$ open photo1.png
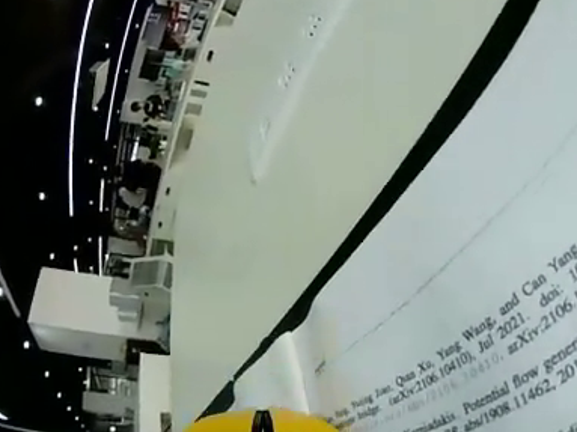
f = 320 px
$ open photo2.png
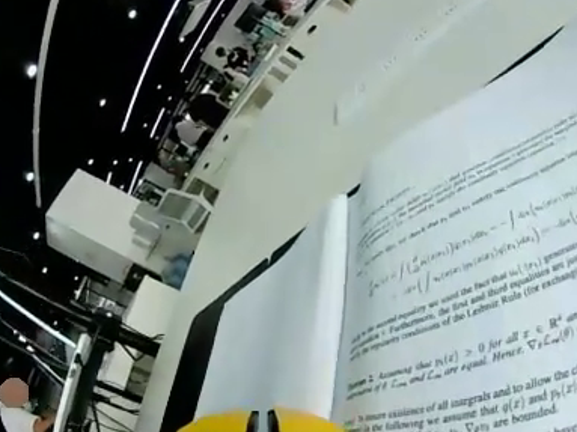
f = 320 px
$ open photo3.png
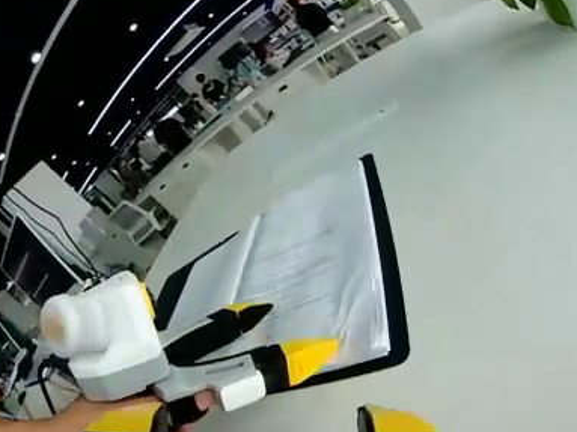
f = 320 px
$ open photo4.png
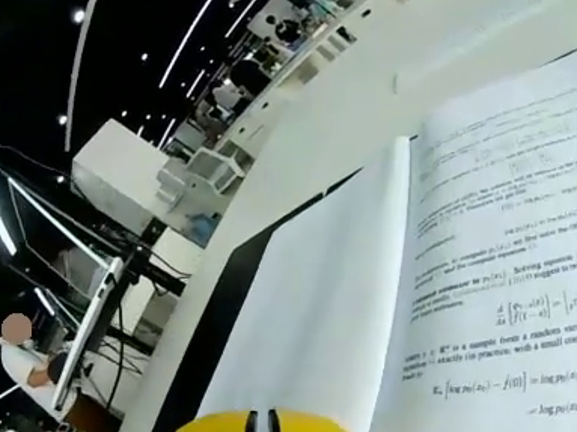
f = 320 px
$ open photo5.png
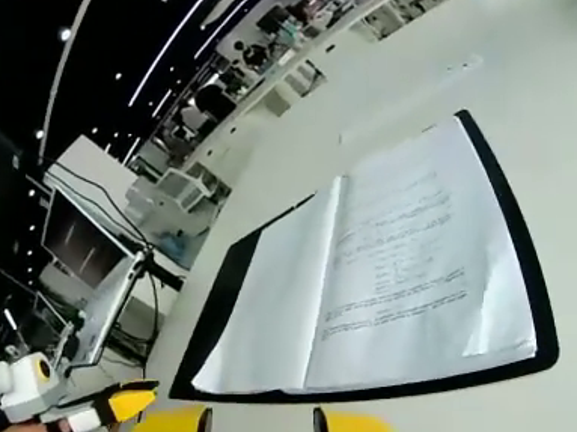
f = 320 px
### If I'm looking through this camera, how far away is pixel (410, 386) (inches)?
7.1 in

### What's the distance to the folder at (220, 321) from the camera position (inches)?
17.5 in

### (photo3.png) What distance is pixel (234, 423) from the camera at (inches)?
9.2 in

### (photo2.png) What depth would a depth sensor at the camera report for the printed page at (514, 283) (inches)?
2.9 in

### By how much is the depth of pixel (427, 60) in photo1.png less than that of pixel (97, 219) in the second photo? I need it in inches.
147.9 in

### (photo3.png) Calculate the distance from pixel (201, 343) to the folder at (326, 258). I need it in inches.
5.8 in

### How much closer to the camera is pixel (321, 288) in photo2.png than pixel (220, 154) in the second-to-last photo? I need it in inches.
117.7 in

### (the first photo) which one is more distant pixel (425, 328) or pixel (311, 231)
pixel (311, 231)

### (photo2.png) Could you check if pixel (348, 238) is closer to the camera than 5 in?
no

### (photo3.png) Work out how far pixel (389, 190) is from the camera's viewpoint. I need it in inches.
13.7 in

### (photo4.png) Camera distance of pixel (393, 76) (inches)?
14.6 in

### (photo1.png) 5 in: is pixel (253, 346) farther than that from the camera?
yes

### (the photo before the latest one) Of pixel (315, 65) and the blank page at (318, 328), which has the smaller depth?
the blank page at (318, 328)

